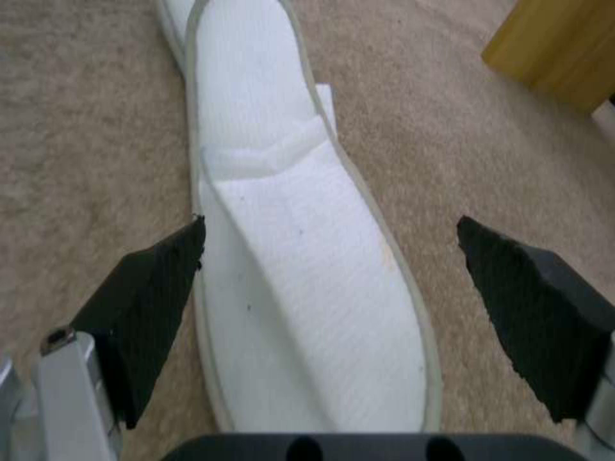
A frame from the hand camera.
Is it pixel (547, 34) or pixel (137, 264) that's closer to the camera? Pixel (137, 264).
Give me the range from the camera to pixel (188, 36). A rough figure will do. 20 cm.
Need the farther of pixel (555, 90) and pixel (459, 427) from the camera. Pixel (555, 90).
Where along the depth axis is pixel (255, 308), counting from the camera? A rough figure will do. 13 cm.
Where along the depth axis is pixel (466, 285), counting from the camera? A rough figure will do. 24 cm.
What's the 3D distance pixel (547, 34) to pixel (255, 308)? A rough figure will do. 67 cm.
